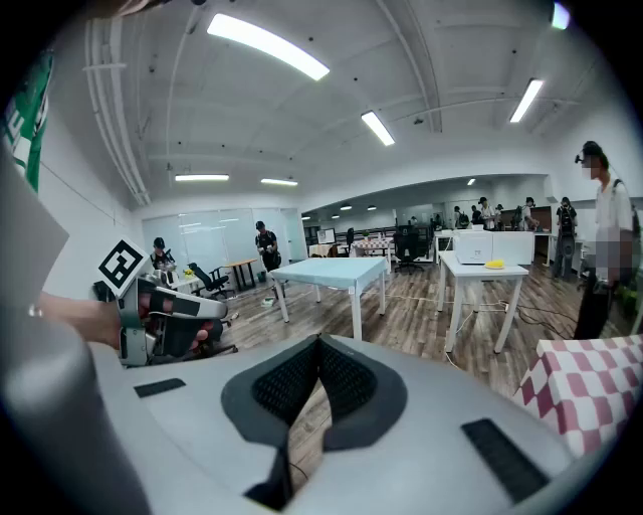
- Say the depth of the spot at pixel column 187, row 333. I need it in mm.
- approx. 160 mm
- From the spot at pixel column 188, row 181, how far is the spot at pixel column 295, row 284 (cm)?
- approx. 413 cm
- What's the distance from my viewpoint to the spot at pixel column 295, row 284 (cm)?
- approx. 371 cm
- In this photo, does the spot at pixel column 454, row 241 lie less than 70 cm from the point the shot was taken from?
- nope
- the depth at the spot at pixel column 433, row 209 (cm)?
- approx. 467 cm
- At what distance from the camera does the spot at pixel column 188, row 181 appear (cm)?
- approx. 310 cm
